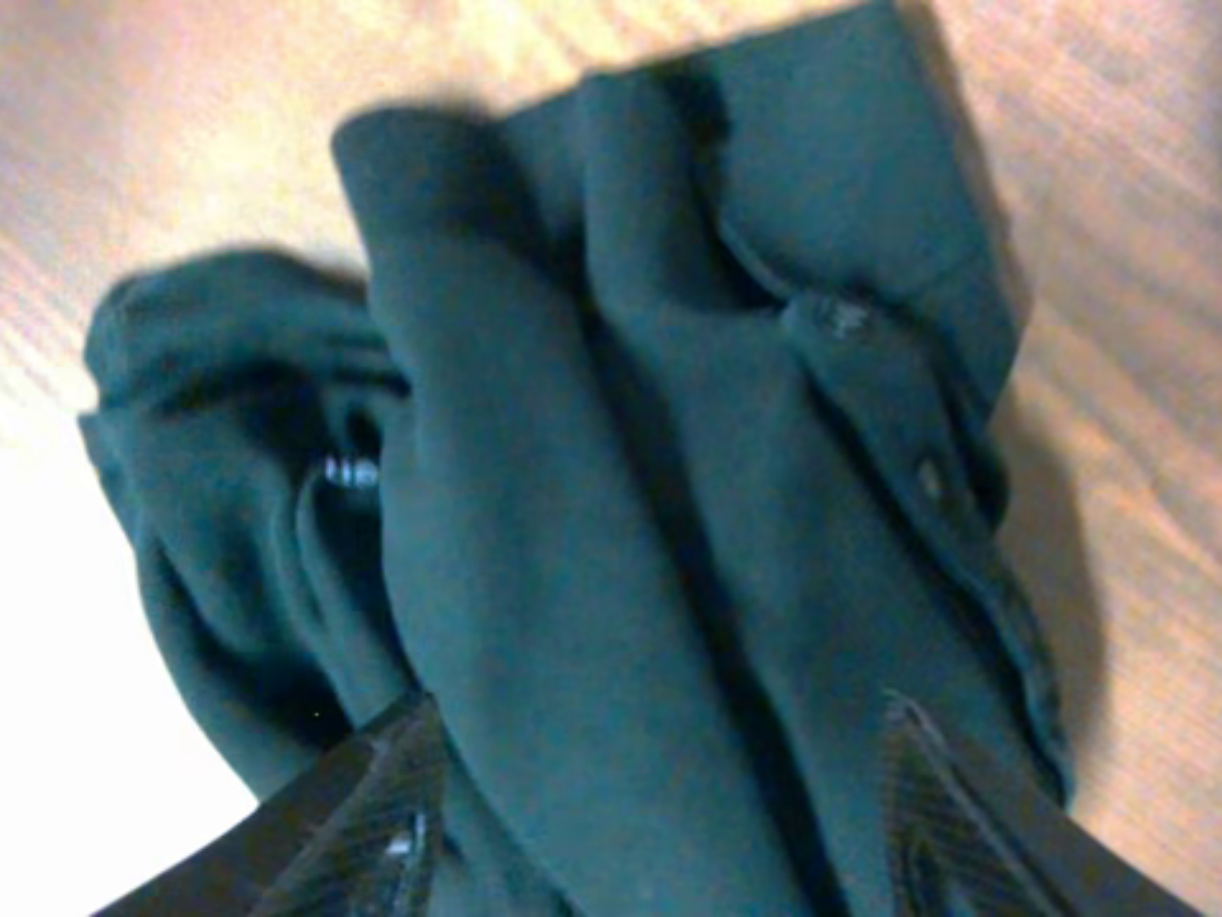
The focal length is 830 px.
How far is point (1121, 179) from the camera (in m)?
0.221
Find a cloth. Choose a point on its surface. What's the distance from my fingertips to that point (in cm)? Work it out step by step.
Where the fingertips would meet: at (660, 758), depth ≈ 9.5 cm
Cloth: at (563, 480), depth ≈ 16.5 cm
Ahead = object depth - fingertip depth = 16.5 - 9.5 = 7.0 cm
Right of the fingertips ≈ -1.9 cm
Down from the fingertips ≈ -3.0 cm
Straight-line distance = √(ahead² + right² + down²) = √(7.0² + (-1.9)² + (-3.0)²) = 7.8 cm
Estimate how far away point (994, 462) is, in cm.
20.9
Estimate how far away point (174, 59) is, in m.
0.254
